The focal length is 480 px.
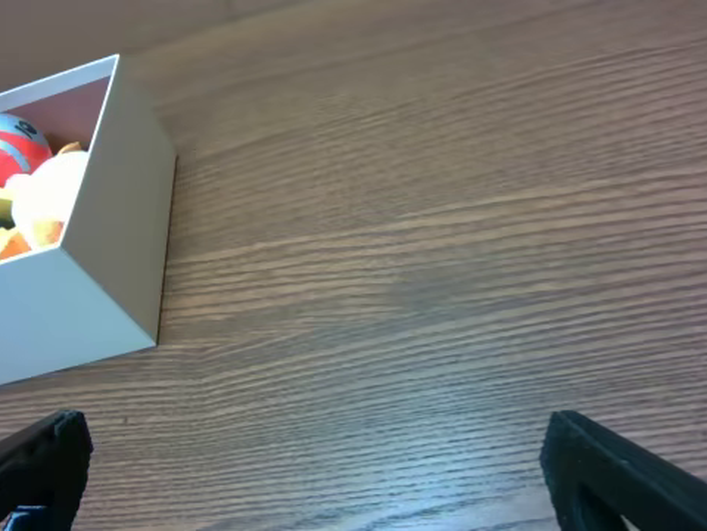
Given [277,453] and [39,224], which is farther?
[39,224]

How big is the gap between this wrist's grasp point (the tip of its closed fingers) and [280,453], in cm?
13.7

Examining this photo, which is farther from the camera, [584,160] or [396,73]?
[396,73]

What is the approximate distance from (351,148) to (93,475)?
26.2cm

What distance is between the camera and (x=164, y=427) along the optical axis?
9.35 inches

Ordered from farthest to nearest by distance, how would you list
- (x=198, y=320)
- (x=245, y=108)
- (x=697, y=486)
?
(x=245, y=108)
(x=198, y=320)
(x=697, y=486)

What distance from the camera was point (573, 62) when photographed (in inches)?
14.31

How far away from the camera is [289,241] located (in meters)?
0.30

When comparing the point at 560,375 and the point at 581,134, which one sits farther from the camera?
the point at 581,134

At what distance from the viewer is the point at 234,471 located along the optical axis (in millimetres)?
217

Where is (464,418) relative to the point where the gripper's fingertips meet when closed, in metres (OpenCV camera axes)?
(0.057, 0.032, 0.120)

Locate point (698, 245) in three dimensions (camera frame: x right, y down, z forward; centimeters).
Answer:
(16.8, -1.0, 24.8)

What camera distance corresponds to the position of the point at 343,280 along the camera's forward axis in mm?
275

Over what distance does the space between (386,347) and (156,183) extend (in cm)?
20.8

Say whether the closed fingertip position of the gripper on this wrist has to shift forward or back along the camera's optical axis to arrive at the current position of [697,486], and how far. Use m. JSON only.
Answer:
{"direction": "back", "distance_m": 0.028}

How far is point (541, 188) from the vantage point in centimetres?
29.2

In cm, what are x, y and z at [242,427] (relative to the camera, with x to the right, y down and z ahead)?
(-5.5, 7.9, 23.0)

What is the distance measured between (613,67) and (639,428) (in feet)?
0.86

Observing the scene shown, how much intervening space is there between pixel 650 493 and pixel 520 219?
22.6 centimetres

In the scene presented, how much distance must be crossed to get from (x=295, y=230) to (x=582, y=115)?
0.662ft

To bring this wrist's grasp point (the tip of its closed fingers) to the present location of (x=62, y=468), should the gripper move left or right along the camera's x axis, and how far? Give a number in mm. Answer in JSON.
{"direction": "left", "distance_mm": 45}

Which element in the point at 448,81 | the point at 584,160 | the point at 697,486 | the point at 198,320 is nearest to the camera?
the point at 697,486

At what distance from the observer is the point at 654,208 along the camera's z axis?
267 mm

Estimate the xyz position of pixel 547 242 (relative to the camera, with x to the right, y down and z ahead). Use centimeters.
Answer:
(10.3, -1.2, 26.6)

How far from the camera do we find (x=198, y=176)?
0.37 metres

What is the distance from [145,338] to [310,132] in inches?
7.96

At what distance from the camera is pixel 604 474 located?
7.8 centimetres
